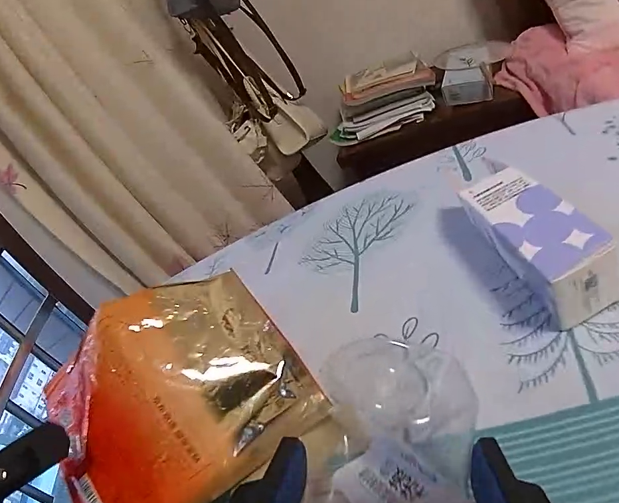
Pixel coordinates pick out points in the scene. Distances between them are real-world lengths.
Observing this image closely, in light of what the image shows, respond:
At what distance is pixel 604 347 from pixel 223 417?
6.58 inches

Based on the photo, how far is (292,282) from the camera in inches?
11.43

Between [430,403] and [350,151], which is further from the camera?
[350,151]

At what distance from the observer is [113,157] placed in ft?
1.932

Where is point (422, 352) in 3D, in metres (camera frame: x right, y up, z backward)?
(0.053, -0.047, -0.181)

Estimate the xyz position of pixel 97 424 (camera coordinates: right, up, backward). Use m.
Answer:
(-0.109, -0.077, -0.168)

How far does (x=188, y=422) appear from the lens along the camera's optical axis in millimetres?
167

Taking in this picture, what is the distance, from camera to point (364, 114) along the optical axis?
35.86 inches

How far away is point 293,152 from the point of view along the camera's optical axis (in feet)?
2.919

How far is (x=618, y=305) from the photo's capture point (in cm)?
13.6

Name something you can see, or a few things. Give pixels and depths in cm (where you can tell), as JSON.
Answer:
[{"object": "crumpled clear plastic bottle", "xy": [407, 408]}, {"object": "purple carton", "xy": [546, 242], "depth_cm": 14.2}]

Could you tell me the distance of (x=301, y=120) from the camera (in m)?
0.897

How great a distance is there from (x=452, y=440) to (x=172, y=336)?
136 millimetres

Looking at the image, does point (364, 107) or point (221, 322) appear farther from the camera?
point (364, 107)

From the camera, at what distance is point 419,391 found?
165 millimetres

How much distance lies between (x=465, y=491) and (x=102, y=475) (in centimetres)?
16.9

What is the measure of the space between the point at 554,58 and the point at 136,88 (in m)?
0.781

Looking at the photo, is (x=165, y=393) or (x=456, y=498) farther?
(x=165, y=393)
